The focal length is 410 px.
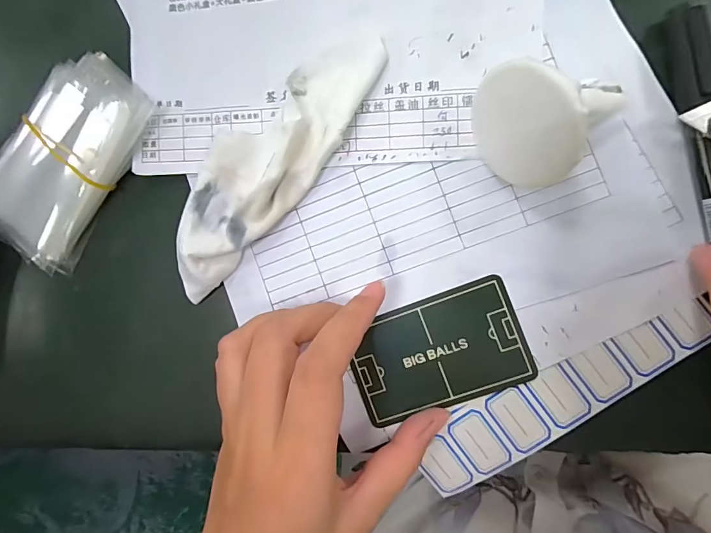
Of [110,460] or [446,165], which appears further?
[110,460]

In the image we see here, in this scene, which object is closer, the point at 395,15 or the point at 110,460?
the point at 395,15

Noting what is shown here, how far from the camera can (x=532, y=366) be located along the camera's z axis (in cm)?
19.8

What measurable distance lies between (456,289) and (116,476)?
1261 mm

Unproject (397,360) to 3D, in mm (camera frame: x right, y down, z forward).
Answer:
(21, 48, 207)

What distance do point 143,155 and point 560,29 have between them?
217 mm

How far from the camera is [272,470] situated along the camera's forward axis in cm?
15.3

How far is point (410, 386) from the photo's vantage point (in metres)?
0.205

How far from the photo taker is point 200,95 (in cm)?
21.4

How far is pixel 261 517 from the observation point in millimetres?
154

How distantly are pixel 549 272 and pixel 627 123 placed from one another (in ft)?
0.253

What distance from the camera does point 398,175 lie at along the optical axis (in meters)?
0.204

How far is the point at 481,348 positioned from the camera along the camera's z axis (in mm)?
201

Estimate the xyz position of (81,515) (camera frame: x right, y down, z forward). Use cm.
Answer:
(-74.2, 67.5, 107.5)

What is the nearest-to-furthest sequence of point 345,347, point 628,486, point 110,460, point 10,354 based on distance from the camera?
1. point 345,347
2. point 10,354
3. point 628,486
4. point 110,460

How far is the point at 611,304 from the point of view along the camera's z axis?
0.632 feet

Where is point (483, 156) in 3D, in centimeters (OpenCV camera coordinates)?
(6.1, -5.2, 19.6)

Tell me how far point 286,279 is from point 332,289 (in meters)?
0.025

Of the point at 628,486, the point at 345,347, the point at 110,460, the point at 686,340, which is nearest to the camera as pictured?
the point at 345,347

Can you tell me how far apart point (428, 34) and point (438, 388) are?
0.174m

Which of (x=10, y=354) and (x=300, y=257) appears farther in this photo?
(x=10, y=354)

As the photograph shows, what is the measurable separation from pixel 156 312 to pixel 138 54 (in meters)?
0.152

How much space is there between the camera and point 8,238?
22.5cm
